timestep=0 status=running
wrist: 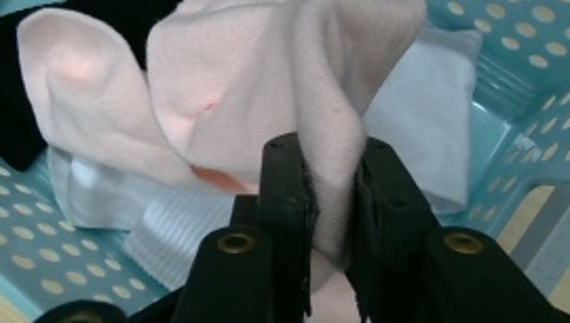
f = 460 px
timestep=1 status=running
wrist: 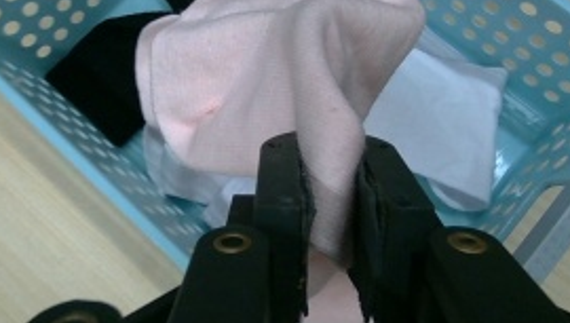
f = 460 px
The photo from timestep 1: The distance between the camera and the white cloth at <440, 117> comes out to 26.5 centimetres.
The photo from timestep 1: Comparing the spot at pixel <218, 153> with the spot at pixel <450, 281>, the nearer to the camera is the spot at pixel <450, 281>.
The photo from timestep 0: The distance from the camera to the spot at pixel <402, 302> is 7.8 centimetres.
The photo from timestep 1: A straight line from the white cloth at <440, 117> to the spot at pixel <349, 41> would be 17.1 centimetres long.
